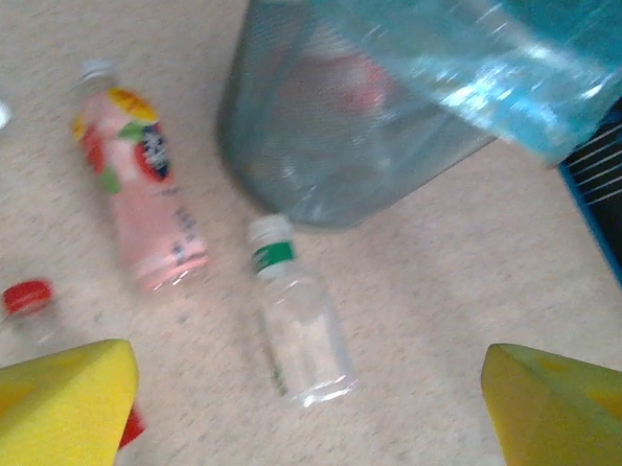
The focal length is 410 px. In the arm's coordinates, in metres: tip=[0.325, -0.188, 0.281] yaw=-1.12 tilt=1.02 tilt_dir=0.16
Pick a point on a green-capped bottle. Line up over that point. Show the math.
Green-capped bottle: at (297, 320)
Spot straight below the gripper: (158, 406)
Offset right in the picture ~ 0.090 m
Offset up in the picture ~ 0.065 m
Picture right, in the arm's axes = (cos(yaw), sin(yaw)) = (cos(-1.12), sin(-1.12)) = (0.436, -0.900)
Picture up, in the arm's axes = (-sin(yaw), cos(yaw)) = (0.900, 0.436)
Move = offset right * picture right + offset up * picture up = 0.090 * (0.436, -0.900) + 0.065 * (0.900, 0.436) = (0.098, -0.053) m
Goal = tip + move = (0.325, -0.188) + (0.098, -0.053) = (0.423, -0.241) m
Length of the move = sqrt(0.098**2 + (-0.053)**2) = 0.111 m
Lined up before the move (within 0.02 m)? 0.111 >= 0.02, so no
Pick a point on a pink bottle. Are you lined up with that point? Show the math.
Pink bottle: at (140, 194)
Spot straight below the gripper: (158, 406)
Offset right in the picture ~ -0.045 m
Offset up in the picture ~ 0.146 m
Picture right, in the arm's axes = (cos(yaw), sin(yaw)) = (cos(-1.12), sin(-1.12)) = (0.436, -0.900)
Picture up, in the arm's axes = (-sin(yaw), cos(yaw)) = (0.900, 0.436)
Move = offset right * picture right + offset up * picture up = -0.045 * (0.436, -0.900) + 0.146 * (0.900, 0.436) = (0.112, 0.104) m
Goal = tip + move = (0.325, -0.188) + (0.112, 0.104) = (0.437, -0.084) m
Length of the move = sqrt(0.112**2 + 0.104**2) = 0.153 m
Lined up (within 0.02 m)? 0.153 >= 0.02, so no
